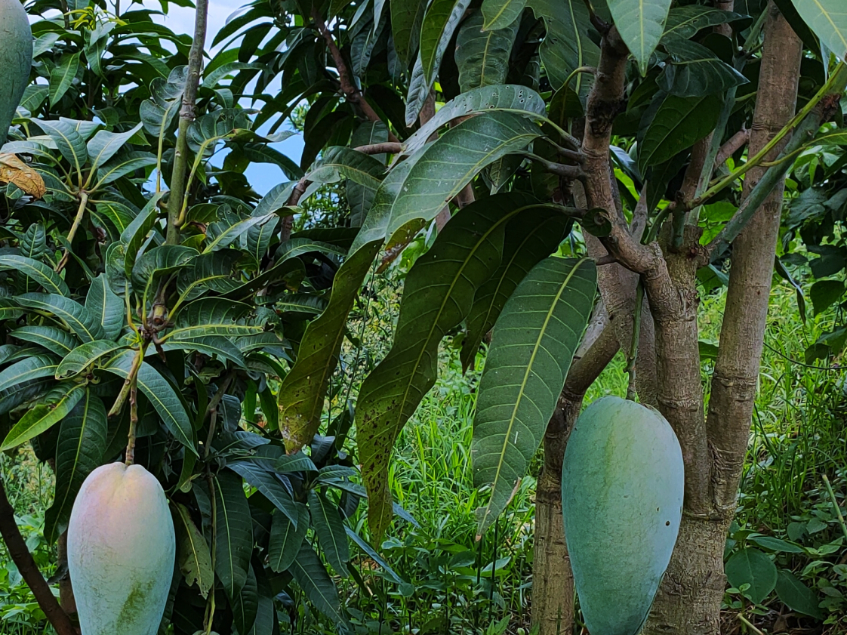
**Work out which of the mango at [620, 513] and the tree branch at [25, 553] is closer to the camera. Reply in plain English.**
The mango is nearer the lens.

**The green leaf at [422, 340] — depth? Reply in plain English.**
30.7 inches or so.

